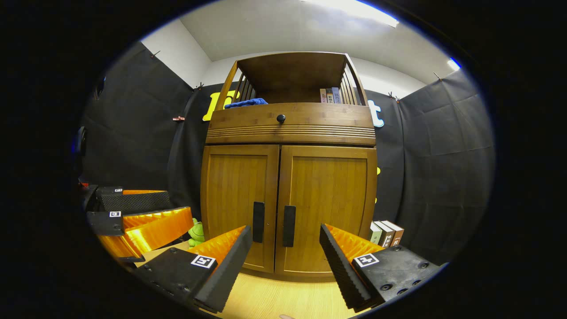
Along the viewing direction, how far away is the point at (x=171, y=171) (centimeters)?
82.0cm

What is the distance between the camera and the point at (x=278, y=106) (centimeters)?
42.9cm

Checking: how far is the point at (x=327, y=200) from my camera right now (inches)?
14.1in

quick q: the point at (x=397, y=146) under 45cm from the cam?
No

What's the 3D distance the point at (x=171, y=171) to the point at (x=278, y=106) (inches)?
37.7in

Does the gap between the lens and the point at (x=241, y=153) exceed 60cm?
No

